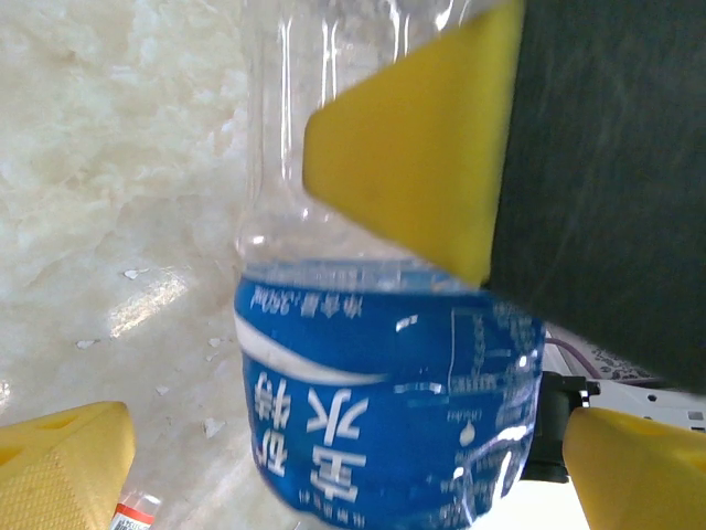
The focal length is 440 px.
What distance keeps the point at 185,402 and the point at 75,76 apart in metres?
0.231

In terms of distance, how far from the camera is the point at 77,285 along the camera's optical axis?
26.1cm

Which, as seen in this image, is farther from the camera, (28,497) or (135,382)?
(135,382)

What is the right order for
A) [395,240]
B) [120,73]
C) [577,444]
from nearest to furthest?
[395,240] → [577,444] → [120,73]

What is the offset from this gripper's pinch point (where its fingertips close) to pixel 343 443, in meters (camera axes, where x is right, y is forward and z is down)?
(-0.001, -0.014, -0.002)

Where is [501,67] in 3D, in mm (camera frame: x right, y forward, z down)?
(19, 53, -25)

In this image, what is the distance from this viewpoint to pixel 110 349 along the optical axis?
264 millimetres

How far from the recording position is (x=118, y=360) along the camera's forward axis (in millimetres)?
265

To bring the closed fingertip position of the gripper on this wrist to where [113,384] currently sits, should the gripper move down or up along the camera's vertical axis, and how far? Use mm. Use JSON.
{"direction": "down", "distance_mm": 36}

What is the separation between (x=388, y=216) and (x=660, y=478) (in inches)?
2.35

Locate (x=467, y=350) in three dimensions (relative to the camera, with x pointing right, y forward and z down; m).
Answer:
(0.022, 0.079, 0.015)

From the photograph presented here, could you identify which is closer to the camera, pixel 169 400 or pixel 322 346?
pixel 322 346

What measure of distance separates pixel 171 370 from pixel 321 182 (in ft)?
0.818

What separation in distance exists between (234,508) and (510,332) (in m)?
0.275

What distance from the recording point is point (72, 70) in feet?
0.952

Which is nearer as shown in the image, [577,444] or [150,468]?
[577,444]

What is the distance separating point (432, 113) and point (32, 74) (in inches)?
12.52

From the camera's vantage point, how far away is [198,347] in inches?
11.84

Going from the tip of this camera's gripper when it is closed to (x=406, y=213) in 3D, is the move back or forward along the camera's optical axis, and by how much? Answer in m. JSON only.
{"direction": "back", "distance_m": 0.031}

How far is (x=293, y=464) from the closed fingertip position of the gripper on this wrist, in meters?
0.015

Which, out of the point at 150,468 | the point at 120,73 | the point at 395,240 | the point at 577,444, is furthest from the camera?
the point at 120,73

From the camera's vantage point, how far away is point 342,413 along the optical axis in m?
0.079

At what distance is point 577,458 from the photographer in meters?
0.091

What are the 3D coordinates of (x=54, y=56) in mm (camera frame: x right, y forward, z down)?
(-193, 285, -140)

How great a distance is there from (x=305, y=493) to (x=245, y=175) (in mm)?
315

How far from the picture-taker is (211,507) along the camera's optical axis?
0.915 ft

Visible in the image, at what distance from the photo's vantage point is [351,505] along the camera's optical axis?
8.0cm
